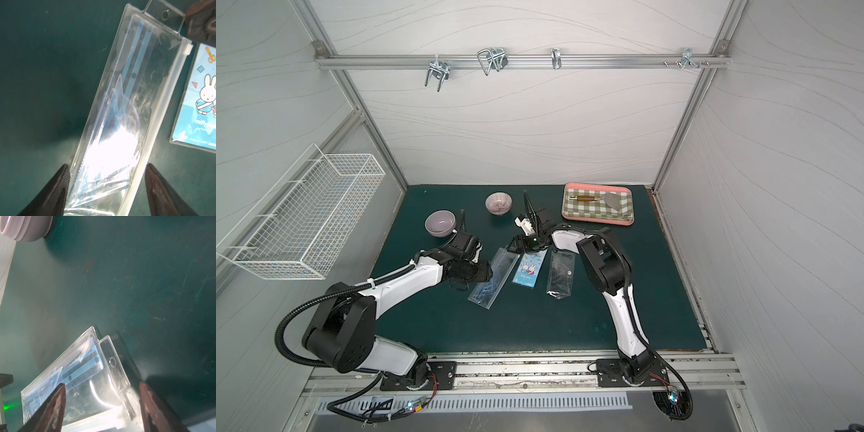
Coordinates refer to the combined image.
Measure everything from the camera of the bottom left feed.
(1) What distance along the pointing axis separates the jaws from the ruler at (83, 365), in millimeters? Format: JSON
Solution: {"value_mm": 47}
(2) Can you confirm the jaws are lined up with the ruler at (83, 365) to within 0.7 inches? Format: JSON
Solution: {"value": false}
